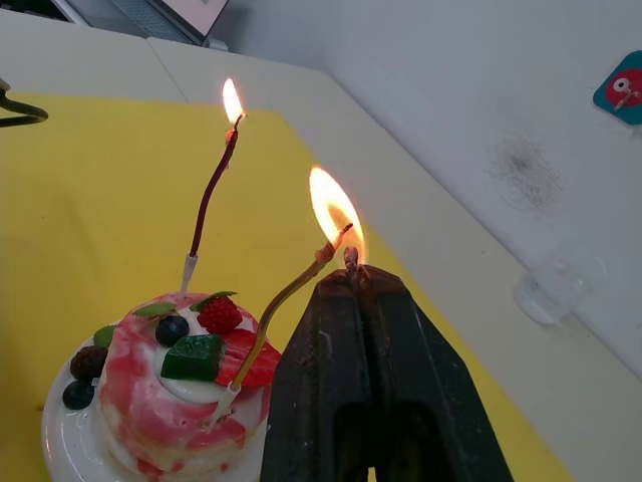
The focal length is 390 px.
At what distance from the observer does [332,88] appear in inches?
29.65

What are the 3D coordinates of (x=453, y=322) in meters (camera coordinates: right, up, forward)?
(0.144, -0.085, 0.424)

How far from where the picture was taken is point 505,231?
2.171ft

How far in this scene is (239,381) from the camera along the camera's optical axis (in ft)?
0.512

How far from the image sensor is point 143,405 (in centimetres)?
15.3

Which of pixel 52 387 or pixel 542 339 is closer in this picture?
pixel 52 387

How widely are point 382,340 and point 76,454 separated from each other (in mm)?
175

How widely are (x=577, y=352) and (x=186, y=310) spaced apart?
51.2 centimetres

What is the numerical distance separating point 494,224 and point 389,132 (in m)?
0.263

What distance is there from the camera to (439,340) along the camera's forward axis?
70 millimetres

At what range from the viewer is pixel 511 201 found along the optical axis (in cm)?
64.9

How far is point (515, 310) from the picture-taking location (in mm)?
498

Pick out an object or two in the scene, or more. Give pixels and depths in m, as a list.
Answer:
- short match (351, 261): 0.098 m

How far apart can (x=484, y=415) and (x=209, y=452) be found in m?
0.135

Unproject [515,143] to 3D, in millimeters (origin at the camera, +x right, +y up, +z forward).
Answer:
(318, 165, 636)

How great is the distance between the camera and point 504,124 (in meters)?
0.647

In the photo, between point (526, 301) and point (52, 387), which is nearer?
point (52, 387)
